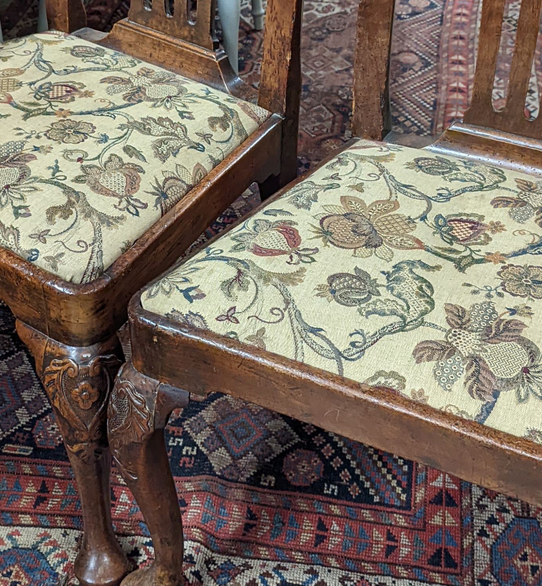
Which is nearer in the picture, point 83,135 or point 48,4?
point 83,135

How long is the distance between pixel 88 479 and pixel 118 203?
362 millimetres

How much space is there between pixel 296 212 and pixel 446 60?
5.36 feet

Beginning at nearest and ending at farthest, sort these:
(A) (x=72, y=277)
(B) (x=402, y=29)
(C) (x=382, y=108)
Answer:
(A) (x=72, y=277)
(C) (x=382, y=108)
(B) (x=402, y=29)

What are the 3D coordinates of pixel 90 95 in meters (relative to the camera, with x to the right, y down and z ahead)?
(-0.25, -0.28, 1.40)

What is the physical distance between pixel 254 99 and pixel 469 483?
0.72 metres

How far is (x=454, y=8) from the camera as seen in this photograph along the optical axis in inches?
116

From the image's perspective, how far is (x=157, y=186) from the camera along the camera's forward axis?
4.18 ft

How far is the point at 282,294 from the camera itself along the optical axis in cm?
111

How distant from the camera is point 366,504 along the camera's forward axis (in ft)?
5.20

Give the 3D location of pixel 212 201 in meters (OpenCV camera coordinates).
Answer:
(-0.08, -0.12, 1.33)

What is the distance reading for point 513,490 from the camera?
1.02m

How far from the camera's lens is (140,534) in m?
1.53

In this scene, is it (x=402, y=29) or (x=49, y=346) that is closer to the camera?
(x=49, y=346)

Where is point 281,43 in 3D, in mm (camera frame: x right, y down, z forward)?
(15, -351, 1397)

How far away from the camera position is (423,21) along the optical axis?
9.44 feet

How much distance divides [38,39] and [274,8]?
40cm

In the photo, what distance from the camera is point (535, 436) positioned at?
986 millimetres

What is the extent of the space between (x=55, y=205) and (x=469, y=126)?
586 millimetres

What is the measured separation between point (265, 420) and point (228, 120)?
22.0 inches

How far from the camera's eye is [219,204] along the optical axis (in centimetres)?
135

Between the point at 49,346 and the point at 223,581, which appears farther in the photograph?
the point at 223,581

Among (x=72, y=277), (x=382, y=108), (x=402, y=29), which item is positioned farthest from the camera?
(x=402, y=29)
